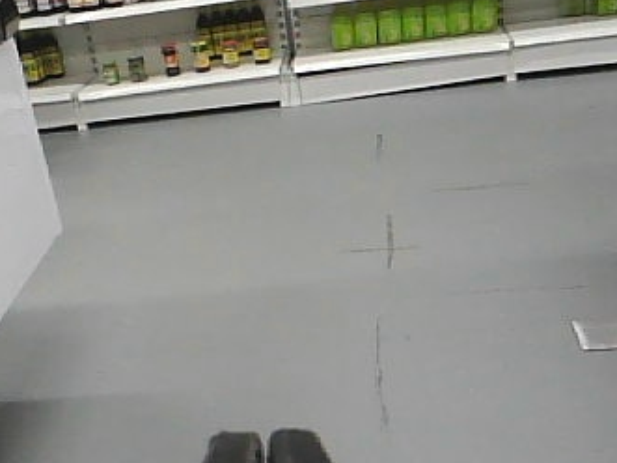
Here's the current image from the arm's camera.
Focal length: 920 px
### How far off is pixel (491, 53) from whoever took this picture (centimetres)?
Close to 379.7 centimetres.

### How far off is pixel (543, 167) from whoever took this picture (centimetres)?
Close to 290.5 centimetres.

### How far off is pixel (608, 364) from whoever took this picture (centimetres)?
Close to 184.9 centimetres.

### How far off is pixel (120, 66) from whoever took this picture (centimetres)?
Close to 422.2 centimetres.

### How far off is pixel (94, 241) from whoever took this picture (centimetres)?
Close to 276.9 centimetres.

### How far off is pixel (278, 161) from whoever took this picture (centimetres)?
Close to 325.8 centimetres.

